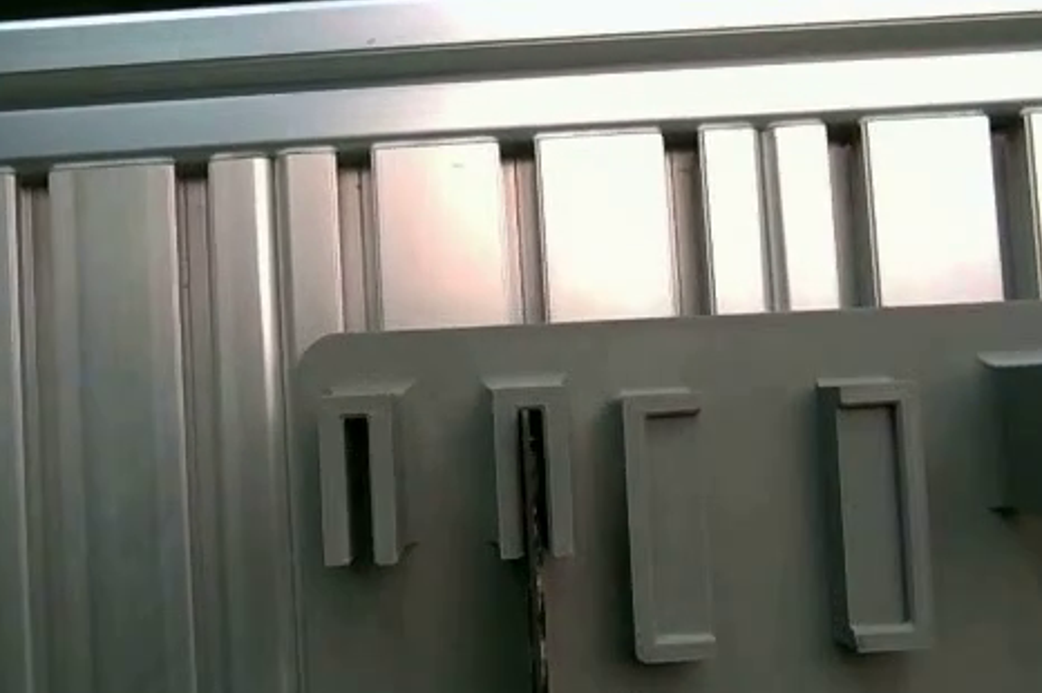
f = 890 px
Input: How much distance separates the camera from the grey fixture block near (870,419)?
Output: 196 millimetres.
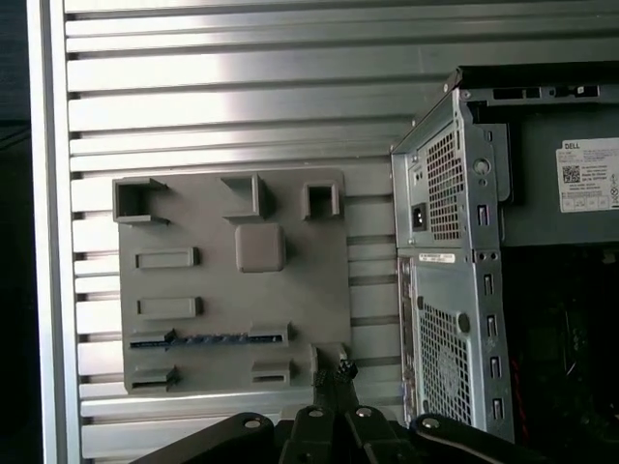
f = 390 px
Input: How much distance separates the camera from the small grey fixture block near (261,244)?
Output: 230 millimetres.
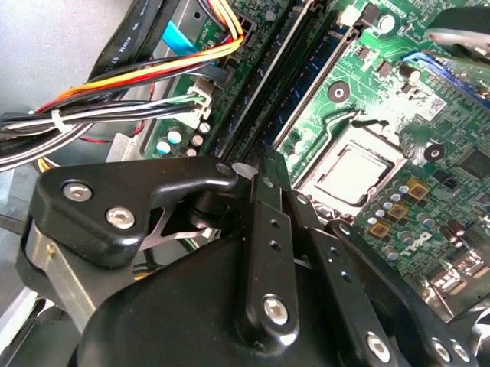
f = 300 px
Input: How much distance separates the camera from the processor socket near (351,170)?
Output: 186 millimetres.
